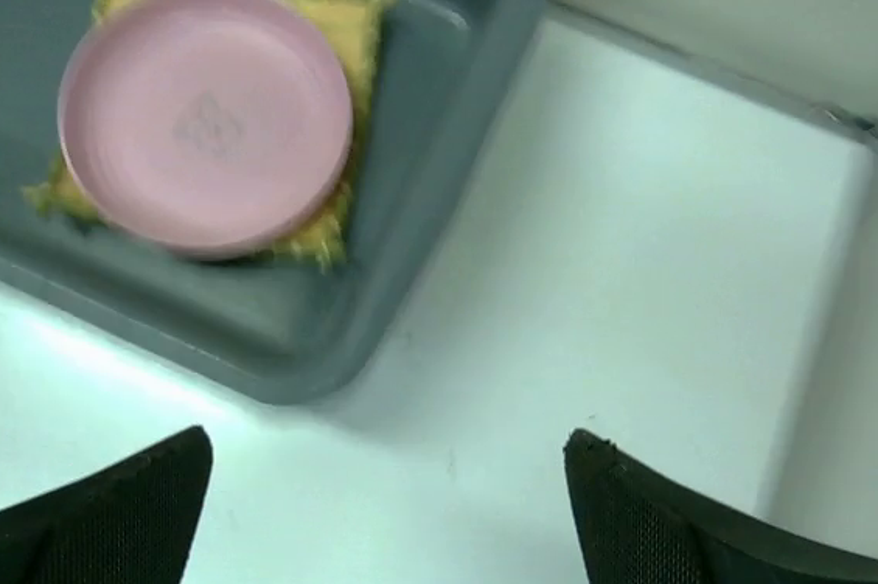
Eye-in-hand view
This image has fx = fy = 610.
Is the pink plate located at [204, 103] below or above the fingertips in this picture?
above

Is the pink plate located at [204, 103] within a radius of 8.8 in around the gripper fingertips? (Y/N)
N

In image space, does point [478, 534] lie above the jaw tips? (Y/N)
N

